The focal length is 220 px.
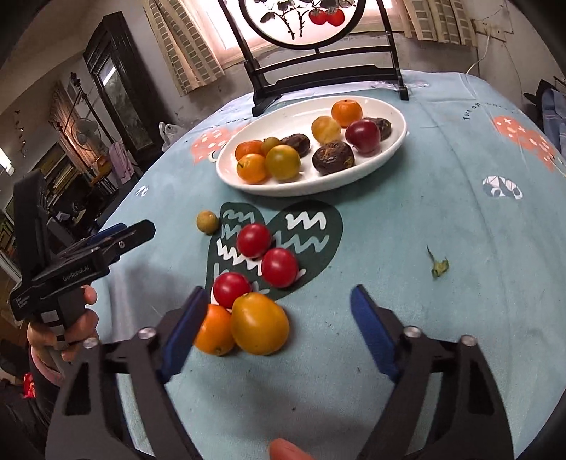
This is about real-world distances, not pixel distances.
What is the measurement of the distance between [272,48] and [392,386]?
1.288 metres

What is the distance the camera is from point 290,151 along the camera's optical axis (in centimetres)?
21.8

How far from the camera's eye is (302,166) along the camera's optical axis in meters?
0.248

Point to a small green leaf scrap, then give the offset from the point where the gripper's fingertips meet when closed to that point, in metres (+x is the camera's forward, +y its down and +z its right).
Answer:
[438, 266], offset (-0.007, -0.012, 0.110)

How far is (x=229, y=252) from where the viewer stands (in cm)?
21.0

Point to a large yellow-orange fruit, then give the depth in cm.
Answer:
[259, 322], 11.8 cm

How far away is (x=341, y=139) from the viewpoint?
26.6 cm

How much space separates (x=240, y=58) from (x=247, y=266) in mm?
1254

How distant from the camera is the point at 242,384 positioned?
0.121m

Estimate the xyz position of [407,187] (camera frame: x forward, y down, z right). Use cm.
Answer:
(18.2, -4.2, 12.3)

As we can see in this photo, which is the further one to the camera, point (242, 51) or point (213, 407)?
point (242, 51)

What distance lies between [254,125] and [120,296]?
335mm

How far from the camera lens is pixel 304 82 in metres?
0.432

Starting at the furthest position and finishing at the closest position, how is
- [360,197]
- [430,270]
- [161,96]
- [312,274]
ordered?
[161,96], [360,197], [312,274], [430,270]

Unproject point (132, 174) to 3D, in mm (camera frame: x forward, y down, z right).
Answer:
(1625, -519, -1362)

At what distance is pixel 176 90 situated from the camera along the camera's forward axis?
3.938 ft

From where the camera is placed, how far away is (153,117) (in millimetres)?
1244

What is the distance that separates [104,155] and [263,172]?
8.327 feet

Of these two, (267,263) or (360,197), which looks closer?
(267,263)
